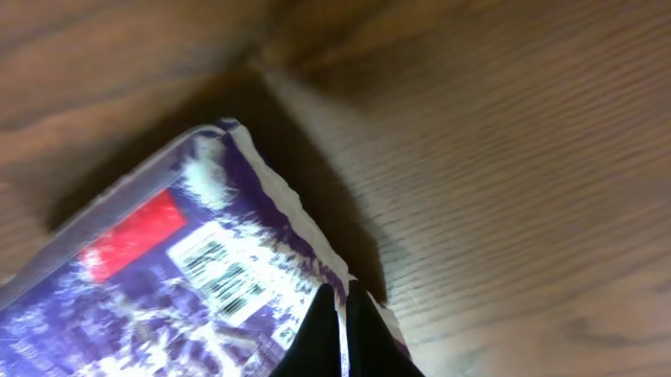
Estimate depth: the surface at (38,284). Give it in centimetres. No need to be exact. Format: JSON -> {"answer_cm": 11}
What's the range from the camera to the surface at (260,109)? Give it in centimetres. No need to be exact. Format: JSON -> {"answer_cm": 14}
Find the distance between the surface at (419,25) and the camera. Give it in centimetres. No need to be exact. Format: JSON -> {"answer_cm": 13}
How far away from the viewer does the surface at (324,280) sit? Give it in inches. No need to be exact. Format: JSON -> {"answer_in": 5}
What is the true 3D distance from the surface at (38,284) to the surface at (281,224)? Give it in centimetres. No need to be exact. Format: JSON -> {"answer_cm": 8}
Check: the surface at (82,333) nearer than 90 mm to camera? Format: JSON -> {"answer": false}
